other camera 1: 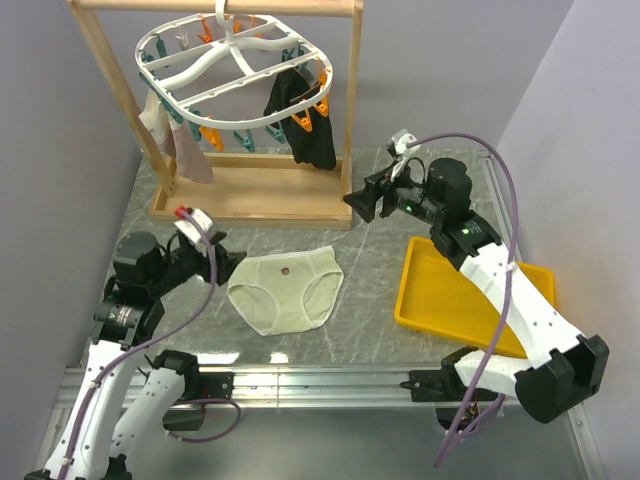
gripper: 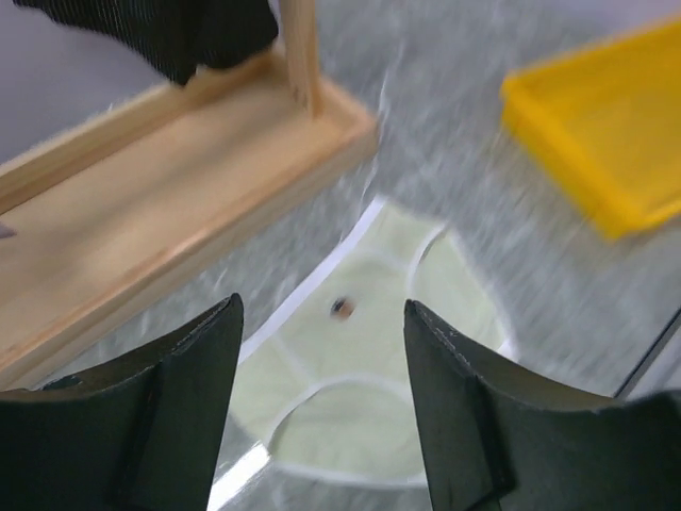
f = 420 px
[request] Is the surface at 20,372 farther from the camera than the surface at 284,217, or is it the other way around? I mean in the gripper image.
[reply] the surface at 284,217
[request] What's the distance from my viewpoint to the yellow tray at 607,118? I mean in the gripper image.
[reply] 56.8 cm
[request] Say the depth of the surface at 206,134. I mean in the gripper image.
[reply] 55.5 cm
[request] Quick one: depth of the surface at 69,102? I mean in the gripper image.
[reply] 56.4 cm
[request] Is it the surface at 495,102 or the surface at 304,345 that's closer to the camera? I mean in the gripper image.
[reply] the surface at 304,345
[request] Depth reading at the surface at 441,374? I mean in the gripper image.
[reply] 9.7 cm
